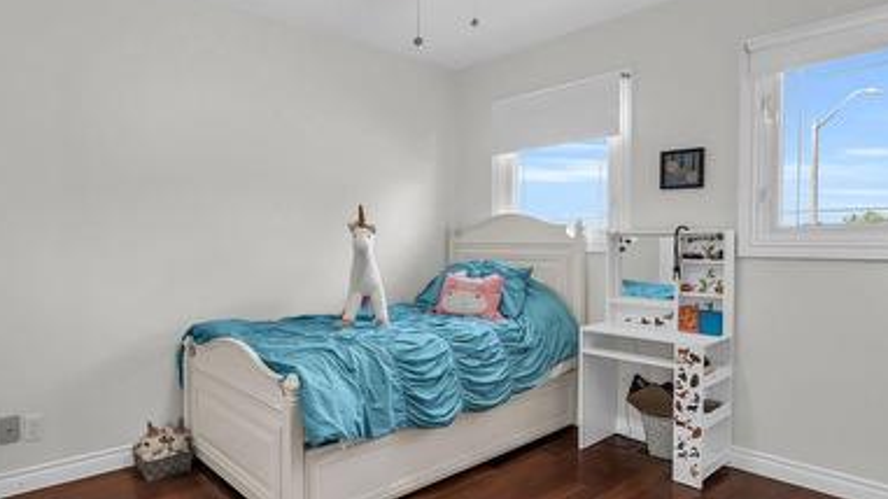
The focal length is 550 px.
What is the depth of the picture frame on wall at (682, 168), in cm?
291.4
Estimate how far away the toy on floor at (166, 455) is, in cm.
268.0
